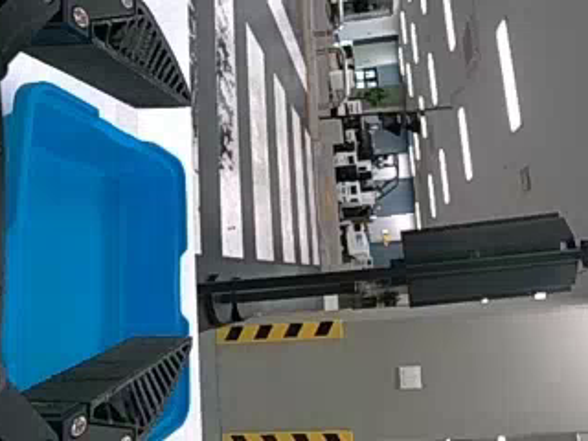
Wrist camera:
camera range to the bin @ (72, 258):
0.45 m.
greater camera distance (point (26, 353), point (471, 344)):
Point (471, 344).
point (493, 226) depth:
1.67 m.
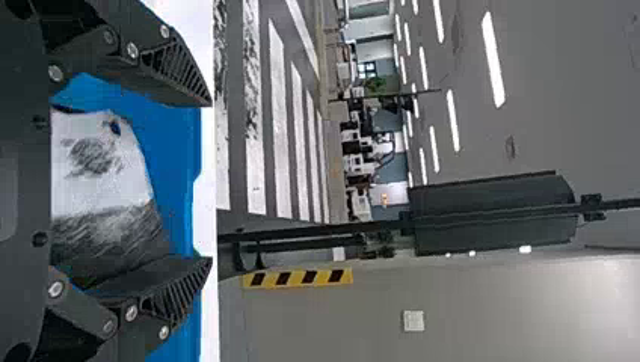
camera range to point (296, 254):
3.89 m.
greater camera distance (point (290, 133), point (455, 91)):
Point (455, 91).
point (527, 30) depth:
3.37 m.
